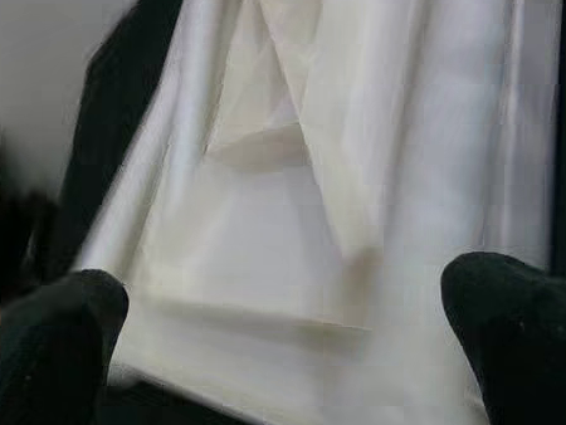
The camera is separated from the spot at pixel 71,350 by 7 cm.
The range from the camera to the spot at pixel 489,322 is 9 cm.
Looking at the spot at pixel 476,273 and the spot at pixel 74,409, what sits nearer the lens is the spot at pixel 74,409.
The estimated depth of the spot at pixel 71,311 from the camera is 8 cm.
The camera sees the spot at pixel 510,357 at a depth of 8 cm.
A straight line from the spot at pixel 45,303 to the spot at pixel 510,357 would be 7 cm long.
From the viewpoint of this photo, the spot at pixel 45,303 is 7 cm away.
